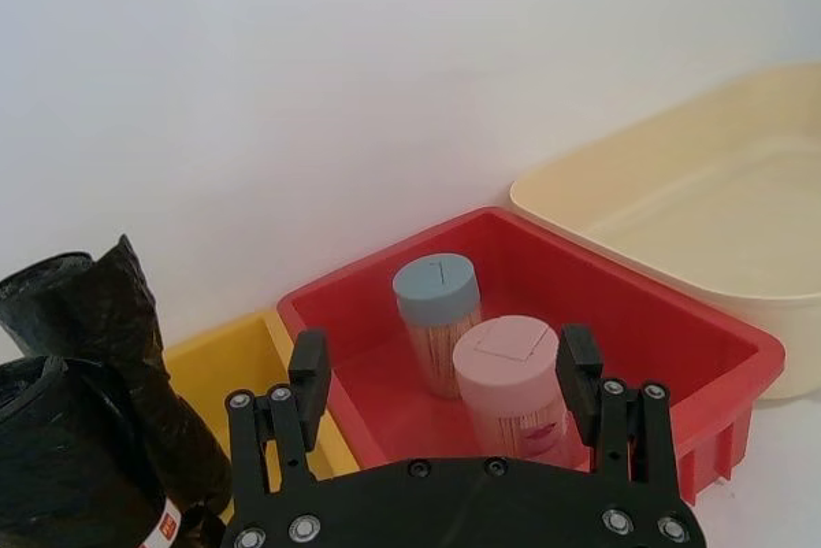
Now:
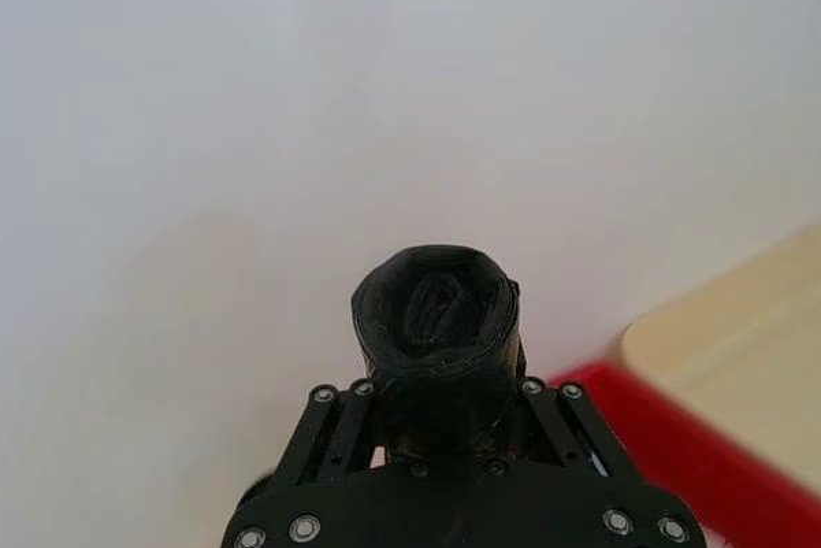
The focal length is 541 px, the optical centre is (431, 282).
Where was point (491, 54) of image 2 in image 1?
out of view
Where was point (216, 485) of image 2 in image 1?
hidden
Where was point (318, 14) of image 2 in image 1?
out of view
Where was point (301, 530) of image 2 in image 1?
on the gripper
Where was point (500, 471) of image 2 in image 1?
on the gripper
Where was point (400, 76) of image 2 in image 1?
out of view
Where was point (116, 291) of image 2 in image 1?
out of view
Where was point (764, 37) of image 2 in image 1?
out of view
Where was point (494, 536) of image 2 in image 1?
on the gripper
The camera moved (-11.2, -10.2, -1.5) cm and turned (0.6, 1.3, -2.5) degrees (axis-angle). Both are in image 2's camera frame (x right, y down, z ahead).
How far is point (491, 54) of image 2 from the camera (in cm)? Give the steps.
Same point in image 1: out of view, so can't triangulate
Estimated depth ≈ 29.6 cm
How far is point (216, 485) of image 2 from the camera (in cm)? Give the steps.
Same point in image 1: hidden, so can't triangulate
Estimated depth ≈ 31.6 cm
